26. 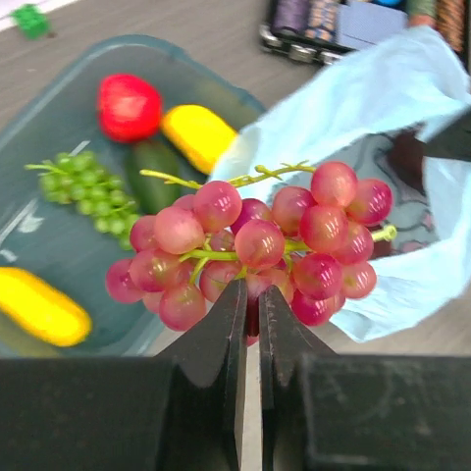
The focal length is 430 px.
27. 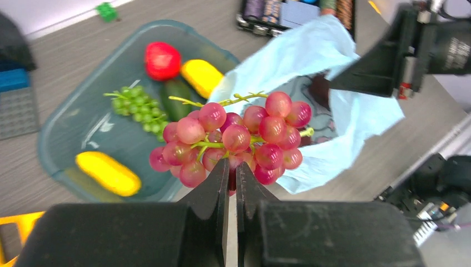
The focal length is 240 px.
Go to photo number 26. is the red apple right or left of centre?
left
